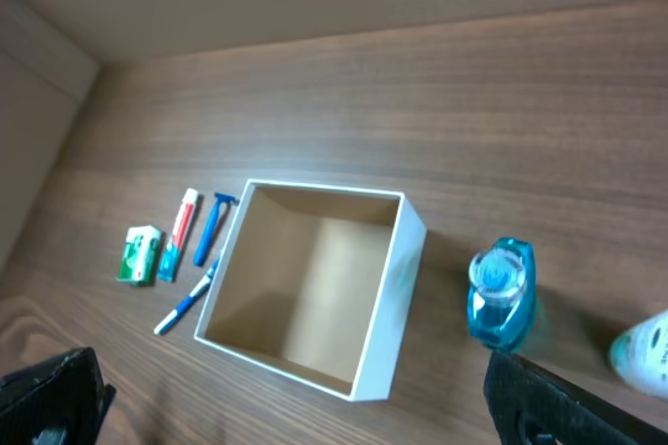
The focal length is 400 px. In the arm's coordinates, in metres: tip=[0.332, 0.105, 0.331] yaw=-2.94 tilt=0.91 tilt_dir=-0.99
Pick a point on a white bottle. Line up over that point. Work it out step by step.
White bottle: at (667, 352)
Where the gripper would land: (461, 384)
Error right in the picture ≈ 0.123 m
Error up in the picture ≈ 0.016 m
Picture right, in the arm's axes = (cos(yaw), sin(yaw)) = (cos(-2.94), sin(-2.94)) = (-0.980, -0.200)
Picture up, in the arm's axes = (-sin(yaw), cos(yaw)) = (0.200, -0.980)
Move = error right × picture right + error up × picture up = 0.123 × (-0.980, -0.200) + 0.016 × (0.200, -0.980) = (-0.117, -0.040) m
Goal = tip + move = (0.332, 0.105) + (-0.117, -0.040) = (0.215, 0.065) m
Length of the move = √((-0.117)² + (-0.040)²) = 0.124 m
Lined up already (within 0.02 m)? 0.124 ≥ 0.02, so no
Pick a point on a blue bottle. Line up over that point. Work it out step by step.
Blue bottle: at (497, 291)
Where the gripper would land: (461, 384)
Error right in the picture ≈ 0.044 m
Error up in the picture ≈ 0.051 m
Picture right, in the arm's axes = (cos(yaw), sin(yaw)) = (cos(-2.94), sin(-2.94)) = (-0.980, -0.200)
Picture up, in the arm's axes = (-sin(yaw), cos(yaw)) = (0.200, -0.980)
Move = error right × picture right + error up × picture up = 0.044 × (-0.980, -0.200) + 0.051 × (0.200, -0.980) = (-0.033, -0.059) m
Goal = tip + move = (0.332, 0.105) + (-0.033, -0.059) = (0.299, 0.046) m
Length of the move = √((-0.033)² + (-0.059)²) = 0.068 m
Lined up already (within 0.02 m)? 0.068 ≥ 0.02, so no
